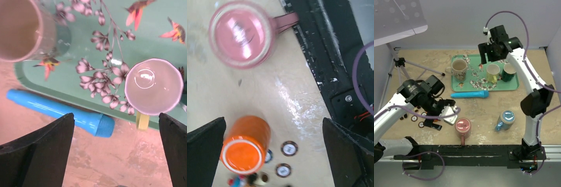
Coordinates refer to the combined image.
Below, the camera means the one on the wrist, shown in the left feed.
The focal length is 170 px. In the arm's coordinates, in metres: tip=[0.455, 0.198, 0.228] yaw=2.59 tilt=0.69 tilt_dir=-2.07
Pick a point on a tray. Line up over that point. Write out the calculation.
Tray: pixel (116, 114)
Where the gripper would land: (120, 95)
Gap right in the image: about -0.009 m
Gap up in the image: about -0.042 m
Image right, in the arm's axes = (cos(yaw), sin(yaw)) = (cos(2.59), sin(2.59)) = (-0.852, 0.524)
Image up, in the arm's axes = (-sin(yaw), cos(yaw)) = (-0.524, -0.852)
Move = gap right * image right + gap up * image up = -0.009 * (-0.852, 0.524) + (-0.042) * (-0.524, -0.852) = (0.030, 0.031) m
New position = tip + move = (0.455, 0.198) + (0.030, 0.031) = (0.485, 0.229) m
Distance to move = sqrt(0.030^2 + 0.031^2) = 0.043 m
Lined up already (within 0.02 m)? 0.043 >= 0.02, so no
